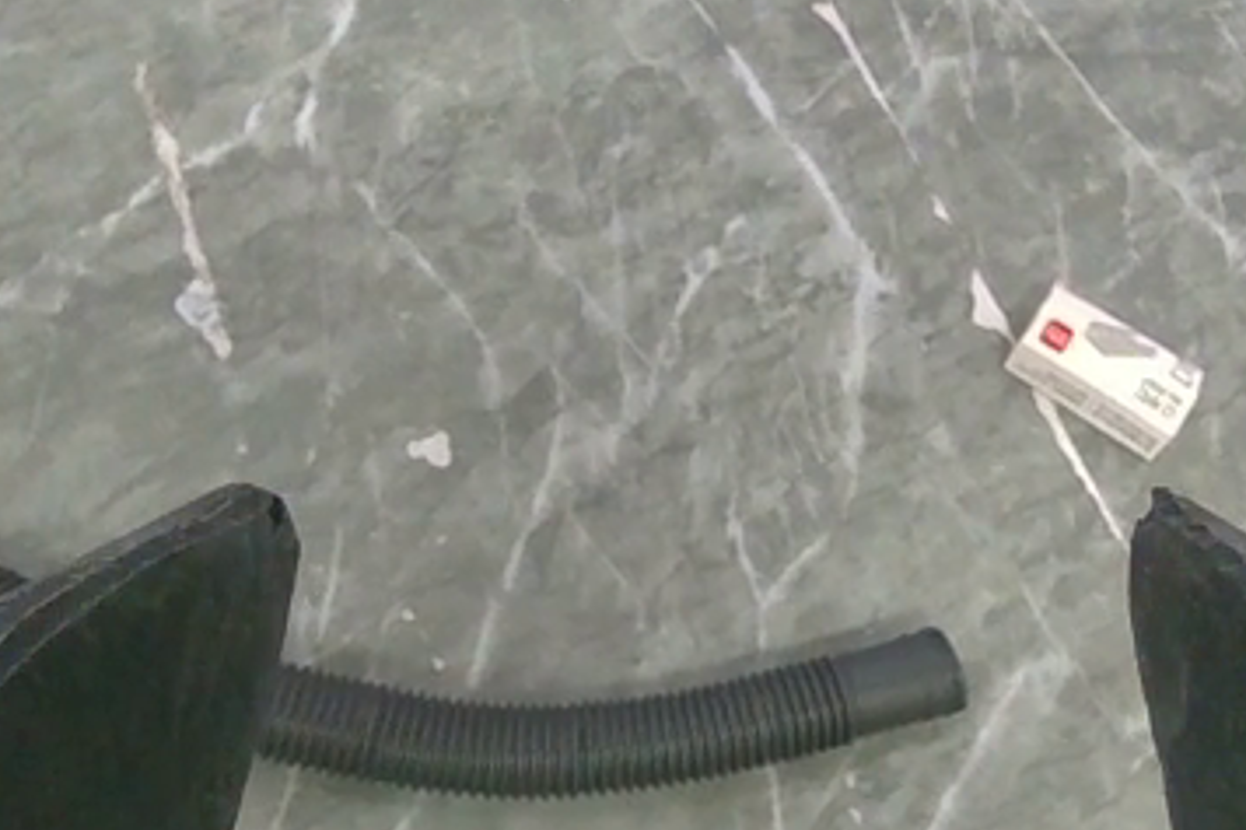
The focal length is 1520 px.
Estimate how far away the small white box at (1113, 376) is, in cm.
45.1
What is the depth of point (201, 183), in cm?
45.6
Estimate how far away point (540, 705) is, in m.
0.388
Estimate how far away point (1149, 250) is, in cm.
50.5
